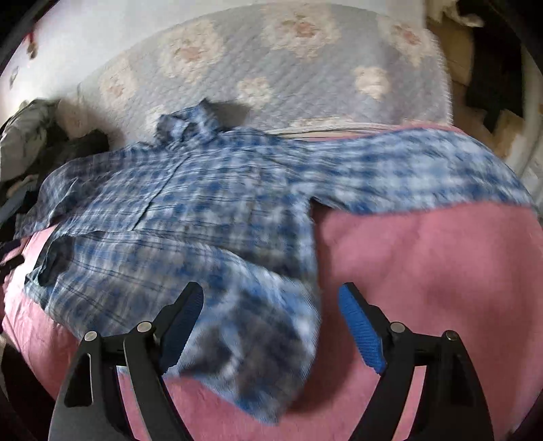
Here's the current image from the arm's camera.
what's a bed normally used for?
It's normally used for sleeping or resting.

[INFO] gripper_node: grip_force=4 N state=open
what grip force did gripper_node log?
It logged a grip force of 4 N.

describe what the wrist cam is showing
A blue and white plaid shirt is spread out on a pink-covered bed with a floral padded headboard behind it, and black gripper fingers are at the bottom edge.

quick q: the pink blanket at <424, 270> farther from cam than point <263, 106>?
No

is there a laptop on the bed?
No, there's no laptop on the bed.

